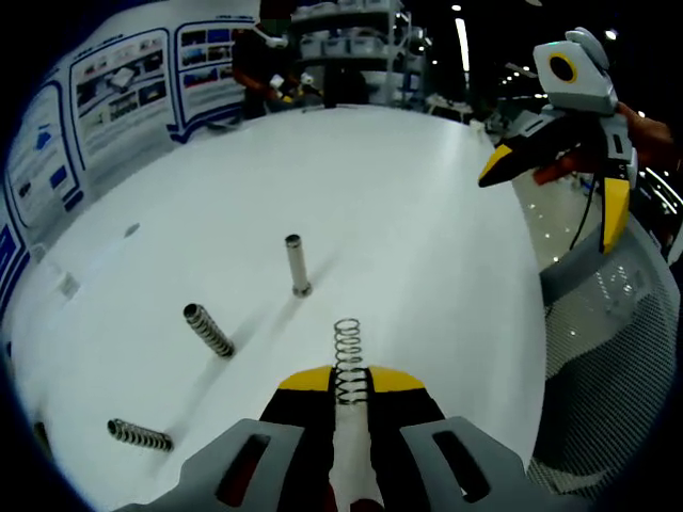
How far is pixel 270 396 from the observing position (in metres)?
0.130

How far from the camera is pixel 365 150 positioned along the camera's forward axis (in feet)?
1.573

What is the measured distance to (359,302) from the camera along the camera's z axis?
0.189 m

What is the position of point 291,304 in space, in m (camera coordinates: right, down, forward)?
(-0.045, 0.036, 0.185)

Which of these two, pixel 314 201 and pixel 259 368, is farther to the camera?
pixel 314 201

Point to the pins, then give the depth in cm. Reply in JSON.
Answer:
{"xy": [298, 265], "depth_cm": 16.8}

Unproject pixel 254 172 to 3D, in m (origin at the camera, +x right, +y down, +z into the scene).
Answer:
(-0.174, -0.171, 0.388)

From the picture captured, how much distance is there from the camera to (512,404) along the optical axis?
0.373 feet

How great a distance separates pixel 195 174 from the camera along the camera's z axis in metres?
0.413

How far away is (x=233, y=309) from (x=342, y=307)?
0.096 metres

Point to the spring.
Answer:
(347, 353)

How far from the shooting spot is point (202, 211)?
0.293 metres

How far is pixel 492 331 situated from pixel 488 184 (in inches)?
5.14

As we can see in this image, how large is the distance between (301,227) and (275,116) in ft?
3.387

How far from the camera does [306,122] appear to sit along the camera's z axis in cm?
77.1

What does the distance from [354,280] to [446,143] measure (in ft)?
2.183

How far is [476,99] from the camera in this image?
3.851 metres

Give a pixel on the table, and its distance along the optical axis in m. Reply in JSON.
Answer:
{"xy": [427, 236], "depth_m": 0.255}

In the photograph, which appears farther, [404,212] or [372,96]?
[372,96]
